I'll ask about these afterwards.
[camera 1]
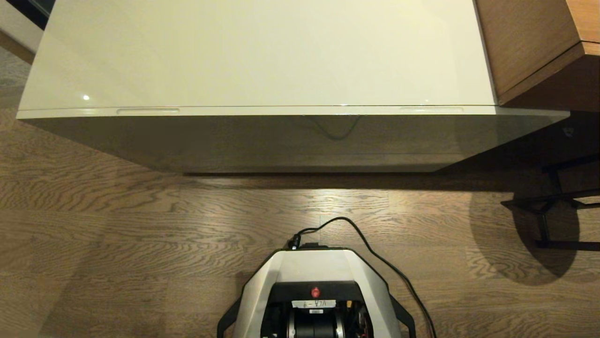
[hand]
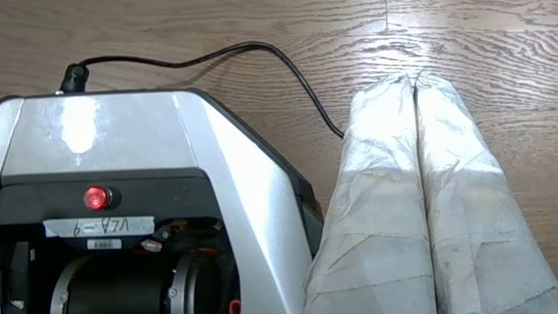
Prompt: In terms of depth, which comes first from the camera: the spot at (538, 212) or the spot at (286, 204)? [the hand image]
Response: the spot at (286, 204)

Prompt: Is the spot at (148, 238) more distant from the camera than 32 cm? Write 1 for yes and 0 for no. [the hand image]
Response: 1

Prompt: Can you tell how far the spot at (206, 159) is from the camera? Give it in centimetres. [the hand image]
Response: 62.4 cm

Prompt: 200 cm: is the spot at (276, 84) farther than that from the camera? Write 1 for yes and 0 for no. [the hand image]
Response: 0

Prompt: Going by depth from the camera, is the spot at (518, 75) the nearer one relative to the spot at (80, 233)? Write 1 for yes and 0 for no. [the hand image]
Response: 0

